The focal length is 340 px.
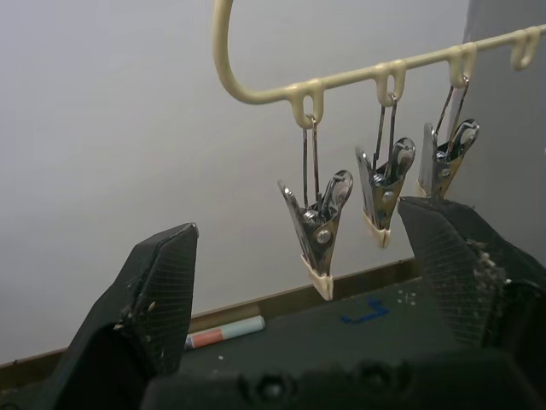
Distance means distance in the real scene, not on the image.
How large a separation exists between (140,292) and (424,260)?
0.075 m

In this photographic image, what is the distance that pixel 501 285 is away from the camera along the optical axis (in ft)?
0.203

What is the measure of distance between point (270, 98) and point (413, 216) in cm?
6.9

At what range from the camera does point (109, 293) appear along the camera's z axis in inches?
2.68

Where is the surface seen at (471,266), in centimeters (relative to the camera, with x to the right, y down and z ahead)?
(4.1, 1.4, 6.8)

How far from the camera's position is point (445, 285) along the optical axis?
8.0 cm

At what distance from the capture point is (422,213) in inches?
3.63

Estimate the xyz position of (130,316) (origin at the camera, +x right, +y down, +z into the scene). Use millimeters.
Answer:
(-27, 22, 62)

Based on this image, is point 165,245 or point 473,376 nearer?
point 473,376

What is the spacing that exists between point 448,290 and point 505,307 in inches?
0.68

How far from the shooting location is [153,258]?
0.248 ft

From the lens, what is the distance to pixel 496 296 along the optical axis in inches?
2.47

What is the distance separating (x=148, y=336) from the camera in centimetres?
6.7

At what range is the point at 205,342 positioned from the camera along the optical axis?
0.969m

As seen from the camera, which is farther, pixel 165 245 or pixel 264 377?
pixel 165 245

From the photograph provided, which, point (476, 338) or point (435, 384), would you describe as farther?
point (476, 338)

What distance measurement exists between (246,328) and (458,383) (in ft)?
3.364

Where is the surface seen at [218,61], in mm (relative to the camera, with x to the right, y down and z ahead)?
(-20, -51, 123)

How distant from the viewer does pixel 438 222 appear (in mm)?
82

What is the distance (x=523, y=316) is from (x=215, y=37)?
12.1cm
